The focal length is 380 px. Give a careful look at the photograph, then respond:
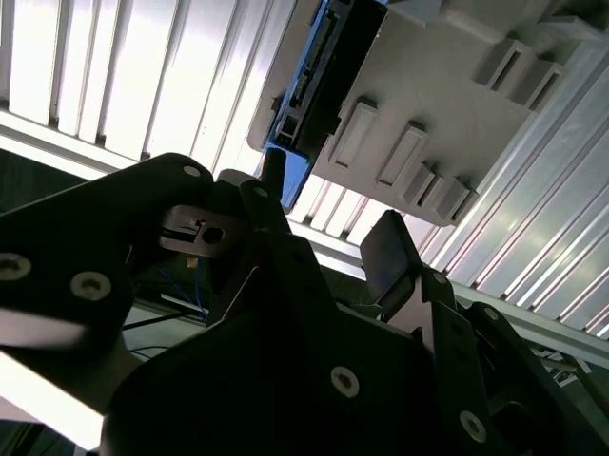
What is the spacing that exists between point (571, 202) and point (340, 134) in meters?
0.235

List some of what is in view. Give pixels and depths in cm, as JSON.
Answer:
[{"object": "fixture", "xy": [447, 105], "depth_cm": 30.6}, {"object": "blue-edged disk", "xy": [309, 85], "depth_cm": 15.9}]

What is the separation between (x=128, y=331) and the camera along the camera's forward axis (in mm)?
1359

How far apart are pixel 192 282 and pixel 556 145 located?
4.210 feet

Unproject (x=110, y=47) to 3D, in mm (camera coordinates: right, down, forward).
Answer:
(-151, -140, 291)

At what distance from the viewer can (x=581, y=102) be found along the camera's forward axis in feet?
1.018

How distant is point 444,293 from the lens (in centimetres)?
11.7

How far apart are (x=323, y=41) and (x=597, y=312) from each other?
1.505 feet

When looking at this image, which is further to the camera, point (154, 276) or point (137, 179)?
point (154, 276)

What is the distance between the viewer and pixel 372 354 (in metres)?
0.080

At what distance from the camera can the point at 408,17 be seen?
270 mm

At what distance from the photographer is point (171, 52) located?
11.55 inches

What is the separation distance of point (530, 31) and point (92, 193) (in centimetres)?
32.5

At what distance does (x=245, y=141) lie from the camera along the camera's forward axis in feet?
1.077

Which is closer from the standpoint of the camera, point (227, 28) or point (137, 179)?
point (137, 179)

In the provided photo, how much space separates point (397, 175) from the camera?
32.6 cm

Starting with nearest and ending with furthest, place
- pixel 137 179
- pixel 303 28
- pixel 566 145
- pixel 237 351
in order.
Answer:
pixel 237 351 < pixel 137 179 < pixel 303 28 < pixel 566 145

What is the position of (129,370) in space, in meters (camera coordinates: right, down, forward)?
(-0.030, 0.025, 0.065)
